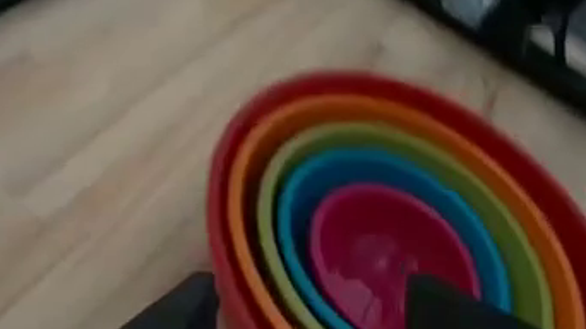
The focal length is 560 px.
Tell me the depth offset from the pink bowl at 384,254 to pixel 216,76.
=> roughly 119 millimetres
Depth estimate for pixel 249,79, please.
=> roughly 496 millimetres
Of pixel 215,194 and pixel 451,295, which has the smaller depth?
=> pixel 451,295
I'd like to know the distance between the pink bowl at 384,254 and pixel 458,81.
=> roughly 327 millimetres
